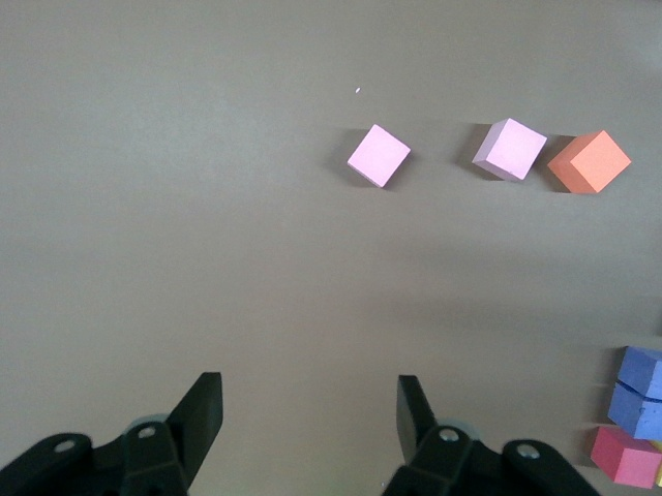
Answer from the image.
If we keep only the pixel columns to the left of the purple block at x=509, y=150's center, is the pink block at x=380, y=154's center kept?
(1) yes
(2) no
(1) yes
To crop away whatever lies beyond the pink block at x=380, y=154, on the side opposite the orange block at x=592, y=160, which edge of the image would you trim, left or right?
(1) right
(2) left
(2) left
